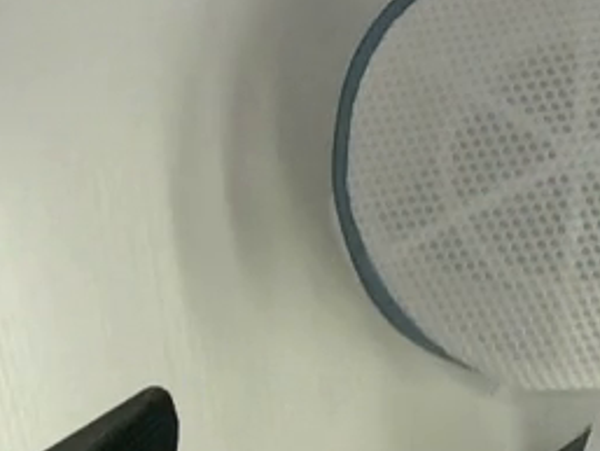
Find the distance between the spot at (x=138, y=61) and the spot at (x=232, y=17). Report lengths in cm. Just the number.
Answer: 4.6
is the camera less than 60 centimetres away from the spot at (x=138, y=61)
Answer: yes
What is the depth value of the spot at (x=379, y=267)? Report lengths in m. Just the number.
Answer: 0.304
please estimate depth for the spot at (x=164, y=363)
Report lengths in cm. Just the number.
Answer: 34.0
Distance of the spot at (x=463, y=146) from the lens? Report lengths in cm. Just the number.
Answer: 29.6
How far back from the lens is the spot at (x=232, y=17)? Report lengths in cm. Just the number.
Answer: 35.9
